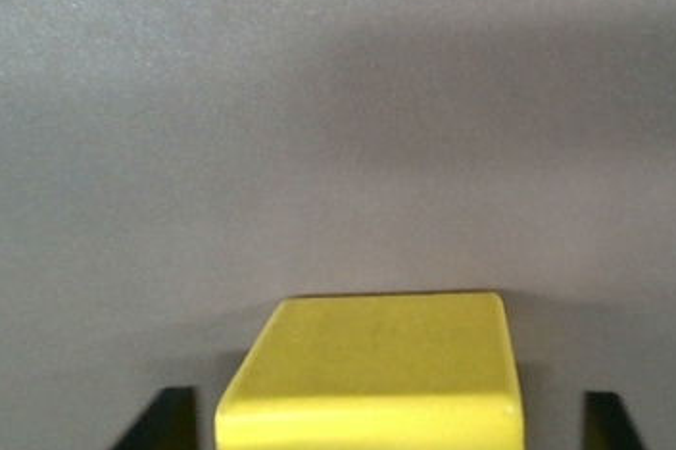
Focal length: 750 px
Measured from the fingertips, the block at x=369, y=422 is 1.9in away.
